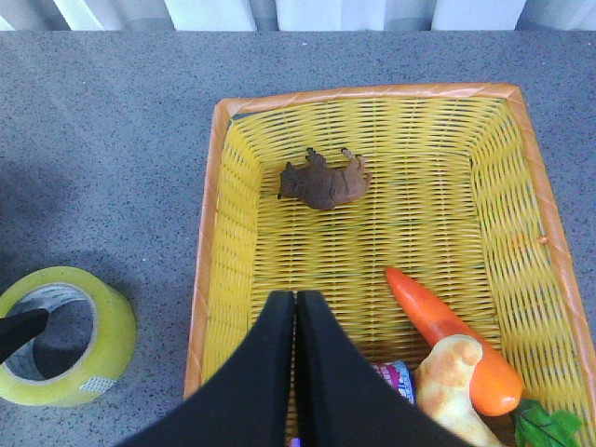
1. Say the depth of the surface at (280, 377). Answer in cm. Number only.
7.5
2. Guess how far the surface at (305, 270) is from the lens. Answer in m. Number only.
0.425
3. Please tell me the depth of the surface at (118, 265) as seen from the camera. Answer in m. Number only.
0.450
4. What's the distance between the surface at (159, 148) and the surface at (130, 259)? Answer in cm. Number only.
12.7
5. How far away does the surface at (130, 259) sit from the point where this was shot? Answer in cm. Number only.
45.1
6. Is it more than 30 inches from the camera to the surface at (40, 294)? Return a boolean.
false
